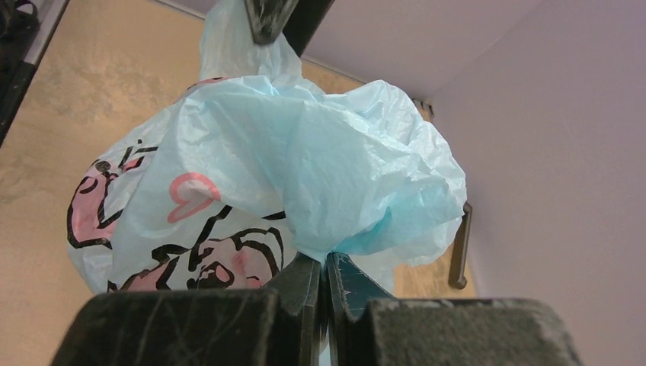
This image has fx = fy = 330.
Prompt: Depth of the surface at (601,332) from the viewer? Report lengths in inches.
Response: 18.3in

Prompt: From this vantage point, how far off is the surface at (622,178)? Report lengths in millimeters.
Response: 478mm

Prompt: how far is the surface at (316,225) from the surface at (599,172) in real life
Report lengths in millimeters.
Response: 584mm

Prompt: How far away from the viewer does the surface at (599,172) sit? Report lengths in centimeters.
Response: 50.5cm

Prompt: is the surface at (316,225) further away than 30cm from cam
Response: no

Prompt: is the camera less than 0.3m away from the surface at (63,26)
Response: no

